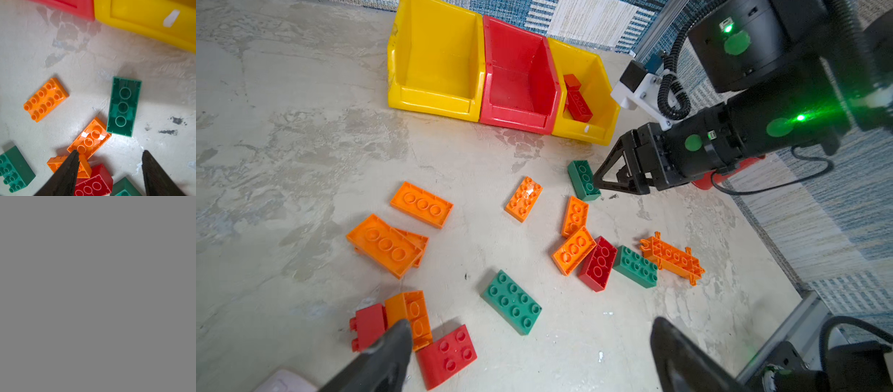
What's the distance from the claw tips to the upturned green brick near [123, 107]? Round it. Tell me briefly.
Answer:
6 cm.
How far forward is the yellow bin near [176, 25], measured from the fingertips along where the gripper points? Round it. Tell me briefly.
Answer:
About 4 cm.
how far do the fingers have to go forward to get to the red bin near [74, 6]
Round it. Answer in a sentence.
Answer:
I'd say 7 cm.
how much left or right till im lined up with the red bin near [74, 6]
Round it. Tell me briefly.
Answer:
From here, 3 cm to the left.
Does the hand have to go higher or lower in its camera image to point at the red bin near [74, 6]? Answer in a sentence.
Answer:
Shift up.
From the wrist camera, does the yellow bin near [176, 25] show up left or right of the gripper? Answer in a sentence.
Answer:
I'm going with right.
